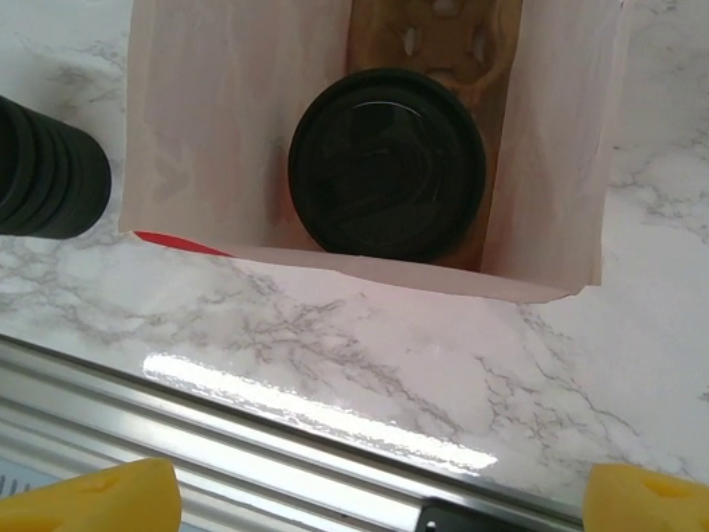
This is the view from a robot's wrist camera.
Looking through the camera, the red-and-white bag at 560,159 is about 17 cm away.
As for the takeout coffee at 387,163 and the metal rail at 286,468, the farther away is the metal rail.
Looking through the camera, the spot at pixel 31,227 is about 37 cm away.
From the viewpoint of this photo, the spot at pixel 505,207 is 27 cm away.
The vector from the red-and-white bag at 560,159 to the takeout coffee at 387,163 has a length of 8 cm.
